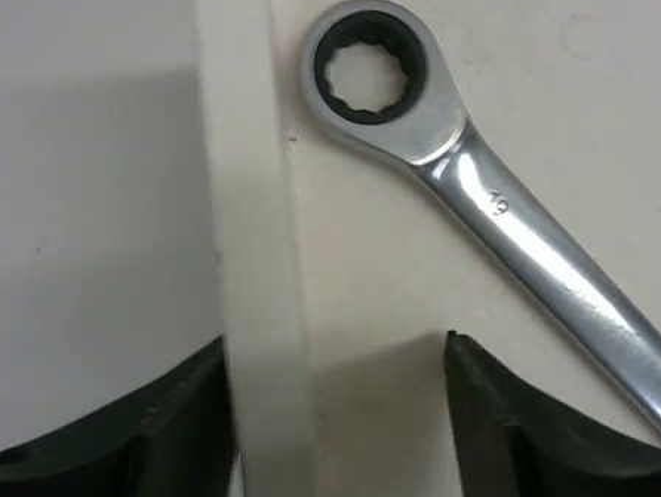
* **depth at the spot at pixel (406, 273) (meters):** 0.148
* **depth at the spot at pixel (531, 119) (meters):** 0.151
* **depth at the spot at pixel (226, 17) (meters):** 0.116
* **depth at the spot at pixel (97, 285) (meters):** 0.386
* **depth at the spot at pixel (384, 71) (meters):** 0.149
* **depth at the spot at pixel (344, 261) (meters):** 0.148
